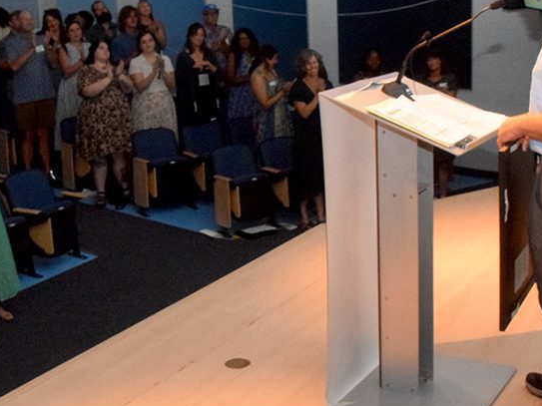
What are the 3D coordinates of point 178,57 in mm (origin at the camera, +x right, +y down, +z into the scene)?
(-803, -1264, 8428)

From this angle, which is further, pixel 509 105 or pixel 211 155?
pixel 509 105

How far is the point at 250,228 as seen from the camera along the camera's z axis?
7333 mm

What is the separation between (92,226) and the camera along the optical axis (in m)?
7.44

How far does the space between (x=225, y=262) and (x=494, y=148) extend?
3608mm

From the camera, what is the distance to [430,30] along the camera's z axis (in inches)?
364

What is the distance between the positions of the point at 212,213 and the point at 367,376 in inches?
177

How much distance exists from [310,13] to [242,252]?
387cm

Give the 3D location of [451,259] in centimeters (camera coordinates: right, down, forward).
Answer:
(89, 28, 479)

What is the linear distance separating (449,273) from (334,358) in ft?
4.93

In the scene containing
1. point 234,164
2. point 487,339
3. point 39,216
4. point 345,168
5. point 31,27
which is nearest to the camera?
point 345,168

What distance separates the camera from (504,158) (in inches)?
112

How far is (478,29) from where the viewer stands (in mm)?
9060

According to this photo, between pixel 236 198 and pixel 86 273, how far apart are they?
133 centimetres

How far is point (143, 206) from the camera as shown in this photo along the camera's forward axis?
7.77m

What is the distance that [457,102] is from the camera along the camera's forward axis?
116 inches

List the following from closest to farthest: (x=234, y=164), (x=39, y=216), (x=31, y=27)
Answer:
(x=39, y=216) < (x=234, y=164) < (x=31, y=27)

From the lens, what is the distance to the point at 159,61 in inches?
316

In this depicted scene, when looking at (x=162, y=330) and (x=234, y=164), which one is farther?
(x=234, y=164)

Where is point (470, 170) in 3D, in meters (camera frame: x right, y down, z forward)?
(1.94, -0.32, 9.38)

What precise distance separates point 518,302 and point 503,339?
1.93 ft

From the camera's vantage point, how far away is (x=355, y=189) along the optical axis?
3.14 metres

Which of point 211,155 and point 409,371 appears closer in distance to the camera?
point 409,371
